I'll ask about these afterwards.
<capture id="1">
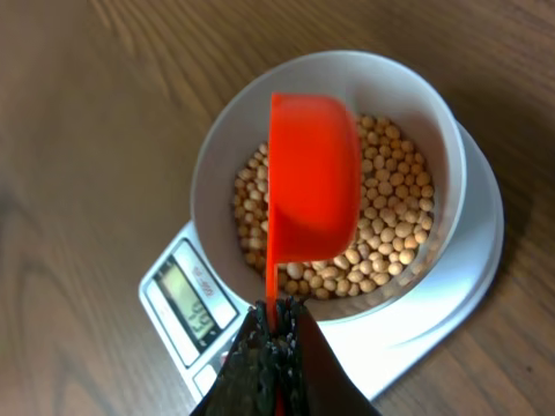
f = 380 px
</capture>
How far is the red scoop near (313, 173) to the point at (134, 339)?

229 mm

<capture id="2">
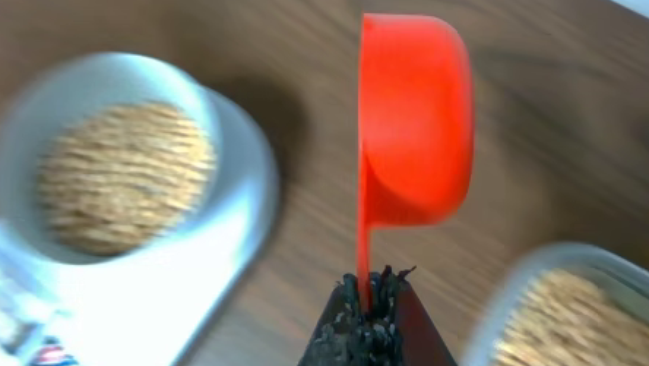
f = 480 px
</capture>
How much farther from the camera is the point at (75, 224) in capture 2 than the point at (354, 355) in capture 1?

86 mm

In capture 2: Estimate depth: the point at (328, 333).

81 mm

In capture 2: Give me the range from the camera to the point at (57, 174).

287 mm

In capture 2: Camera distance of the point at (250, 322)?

312 mm

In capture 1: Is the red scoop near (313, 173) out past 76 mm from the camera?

Yes

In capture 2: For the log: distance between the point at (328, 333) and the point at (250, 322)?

244 mm

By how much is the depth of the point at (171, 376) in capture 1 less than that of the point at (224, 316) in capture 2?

54 mm

